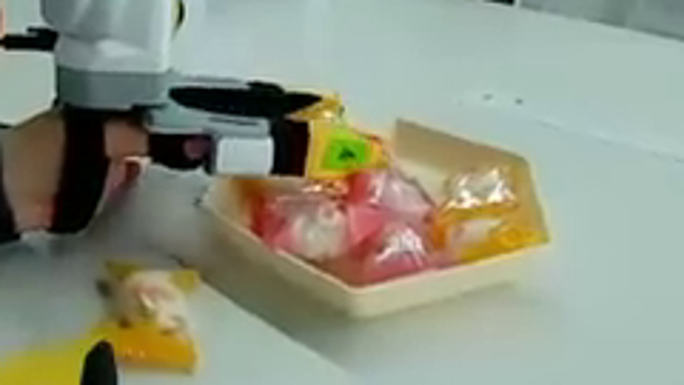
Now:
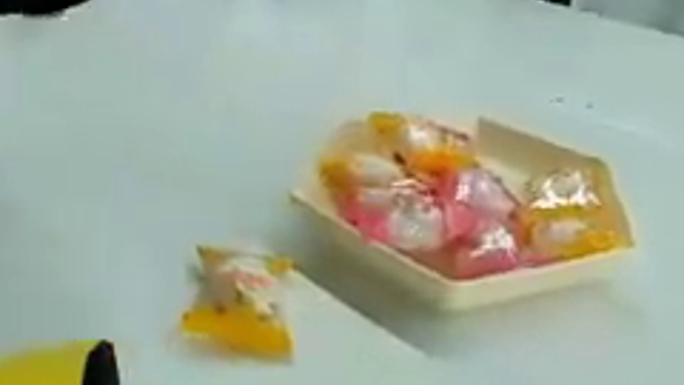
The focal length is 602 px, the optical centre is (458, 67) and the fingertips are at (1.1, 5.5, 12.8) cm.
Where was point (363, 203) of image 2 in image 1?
[270, 211]
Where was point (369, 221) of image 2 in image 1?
[272, 229]
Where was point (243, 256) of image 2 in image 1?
[148, 269]
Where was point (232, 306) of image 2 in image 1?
[136, 320]
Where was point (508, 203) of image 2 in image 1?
[423, 205]
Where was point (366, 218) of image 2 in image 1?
[269, 226]
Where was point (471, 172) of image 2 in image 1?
[383, 175]
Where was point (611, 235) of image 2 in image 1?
[524, 232]
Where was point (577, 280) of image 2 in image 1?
[488, 281]
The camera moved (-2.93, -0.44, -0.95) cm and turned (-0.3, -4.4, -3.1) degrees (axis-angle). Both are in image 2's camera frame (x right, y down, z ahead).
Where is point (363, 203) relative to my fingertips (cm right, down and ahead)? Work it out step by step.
In image 1: (270, 211)
Lens distortion: too large to triangulate
Estimated depth ~ 34.0 cm
Right of the camera ~ -5.5 cm
Down from the camera ~ 7.9 cm
Offset = (right, down, depth) - fingertips = (-5.5, 7.9, 34.0) - (1.1, 5.5, 12.8) = (-6.6, 2.4, 21.2) cm
Is that point where the fingertips would close? no
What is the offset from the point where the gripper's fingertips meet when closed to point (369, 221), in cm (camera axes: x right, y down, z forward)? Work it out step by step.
In image 1: (272, 229)
Lens distortion: too large to triangulate
Estimated depth ~ 31.0 cm
Right of the camera ~ -4.8 cm
Down from the camera ~ 8.2 cm
Offset = (right, down, depth) - fingertips = (-4.8, 8.2, 31.0) - (1.1, 5.5, 12.8) = (-5.9, 2.7, 18.2) cm
Is that point where the fingertips would close? no
